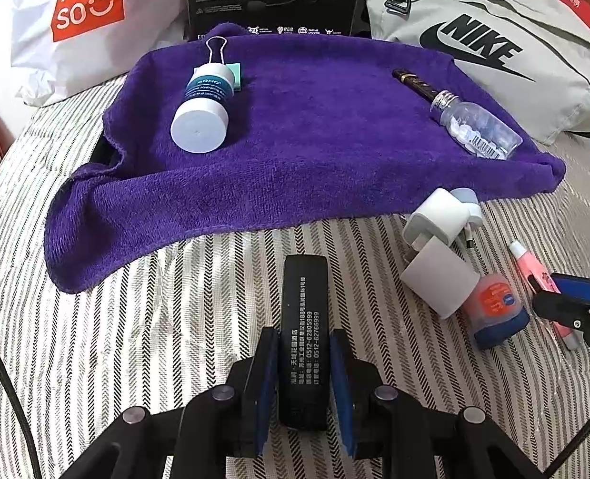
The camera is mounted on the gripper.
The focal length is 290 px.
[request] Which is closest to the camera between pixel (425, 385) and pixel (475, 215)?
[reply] pixel (425, 385)
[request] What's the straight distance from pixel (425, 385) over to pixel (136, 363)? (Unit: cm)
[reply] 13.5
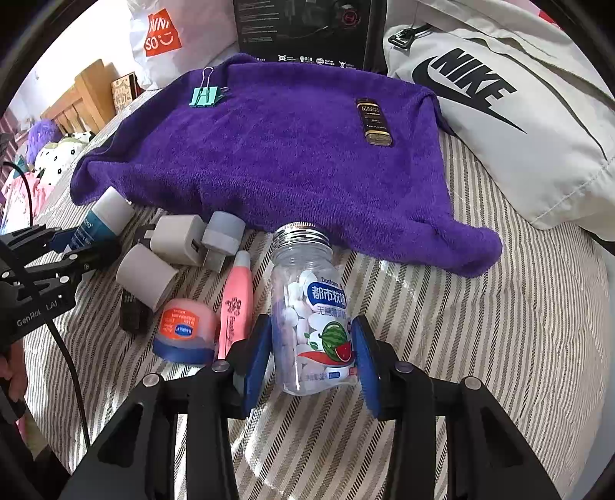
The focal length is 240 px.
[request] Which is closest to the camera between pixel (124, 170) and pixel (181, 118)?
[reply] pixel (124, 170)
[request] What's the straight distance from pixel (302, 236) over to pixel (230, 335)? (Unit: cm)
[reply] 6.2
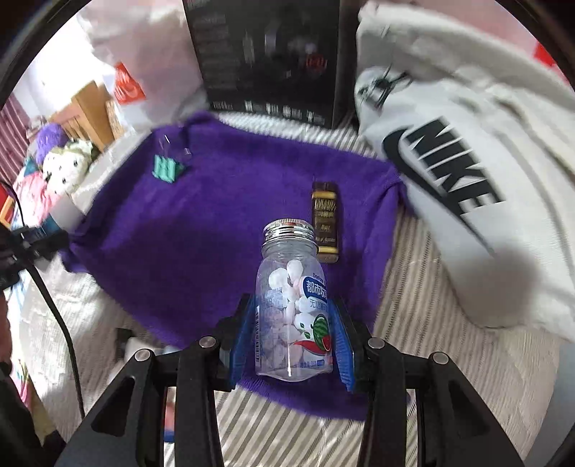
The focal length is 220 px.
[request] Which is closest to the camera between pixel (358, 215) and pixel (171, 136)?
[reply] pixel (358, 215)
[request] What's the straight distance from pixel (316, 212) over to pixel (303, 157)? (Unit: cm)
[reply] 6.2
